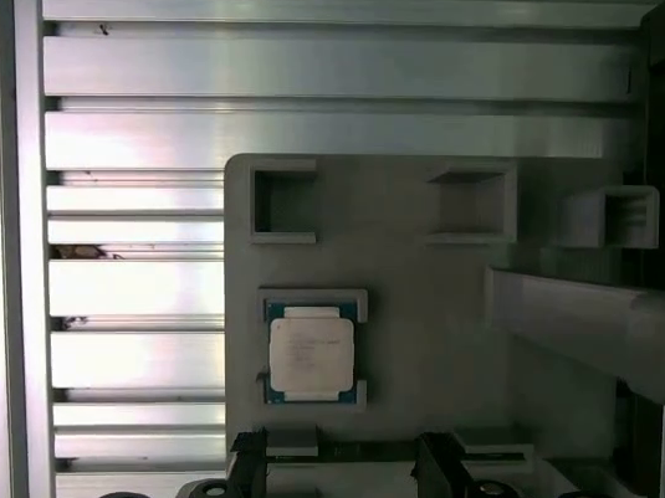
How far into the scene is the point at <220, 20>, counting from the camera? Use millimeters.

263

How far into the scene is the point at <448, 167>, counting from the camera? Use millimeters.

233

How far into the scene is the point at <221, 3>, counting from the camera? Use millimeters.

263

